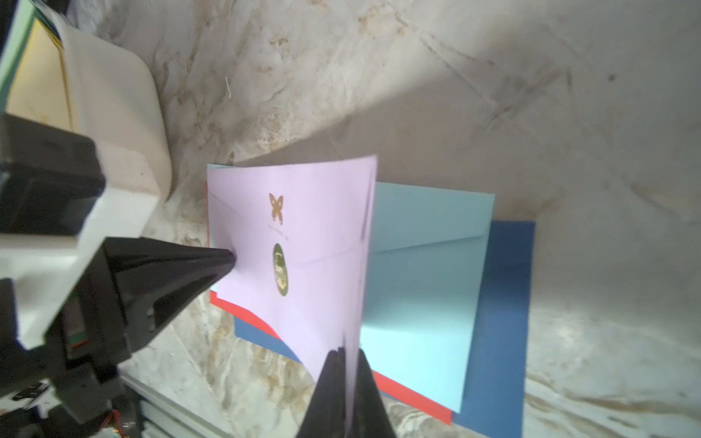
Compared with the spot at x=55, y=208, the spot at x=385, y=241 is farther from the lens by 65 mm.
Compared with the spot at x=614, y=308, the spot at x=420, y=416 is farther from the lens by 47 mm.
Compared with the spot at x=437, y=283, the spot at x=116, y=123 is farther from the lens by 60 mm.
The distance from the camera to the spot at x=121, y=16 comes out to 256 mm.
